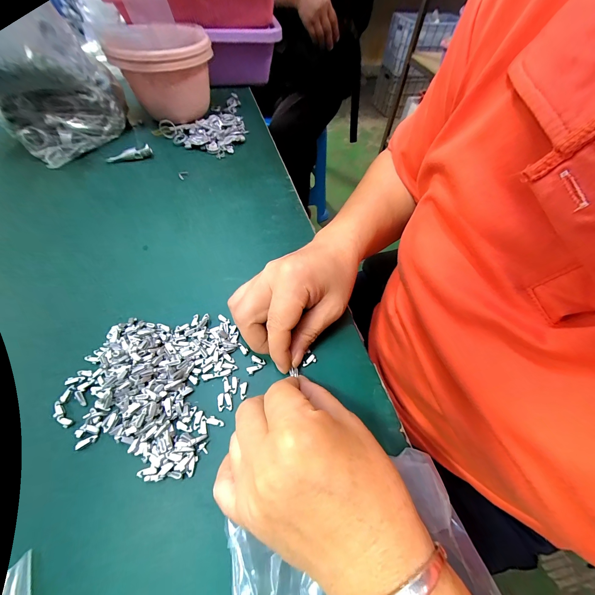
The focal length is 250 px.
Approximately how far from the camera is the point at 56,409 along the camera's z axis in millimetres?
185

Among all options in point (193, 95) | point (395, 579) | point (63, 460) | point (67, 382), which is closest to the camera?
point (395, 579)

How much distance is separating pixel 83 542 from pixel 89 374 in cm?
10.5

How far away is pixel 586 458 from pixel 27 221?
0.52 meters

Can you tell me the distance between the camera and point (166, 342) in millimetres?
213

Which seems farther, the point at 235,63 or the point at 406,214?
the point at 235,63

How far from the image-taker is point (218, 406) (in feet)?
0.63

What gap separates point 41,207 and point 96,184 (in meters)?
0.07

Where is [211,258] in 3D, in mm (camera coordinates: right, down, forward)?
(-95, -43, 282)

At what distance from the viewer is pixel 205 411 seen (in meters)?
0.19

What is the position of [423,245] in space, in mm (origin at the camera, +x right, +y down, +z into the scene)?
(98, -41, 198)

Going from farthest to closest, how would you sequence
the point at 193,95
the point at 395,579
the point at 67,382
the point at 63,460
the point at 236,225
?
1. the point at 193,95
2. the point at 236,225
3. the point at 67,382
4. the point at 63,460
5. the point at 395,579

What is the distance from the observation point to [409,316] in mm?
220

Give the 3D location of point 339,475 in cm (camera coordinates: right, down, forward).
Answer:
(1.9, 7.9, 11.3)

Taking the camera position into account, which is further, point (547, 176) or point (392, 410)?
point (392, 410)

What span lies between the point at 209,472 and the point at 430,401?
174 mm

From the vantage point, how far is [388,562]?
0.340 ft

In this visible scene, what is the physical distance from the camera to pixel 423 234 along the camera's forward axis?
202mm

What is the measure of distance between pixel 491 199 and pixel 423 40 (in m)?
2.21

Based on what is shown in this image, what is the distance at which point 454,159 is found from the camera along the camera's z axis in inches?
6.58

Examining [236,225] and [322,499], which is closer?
[322,499]

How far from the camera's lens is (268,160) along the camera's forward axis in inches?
15.31

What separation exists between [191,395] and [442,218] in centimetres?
22.8
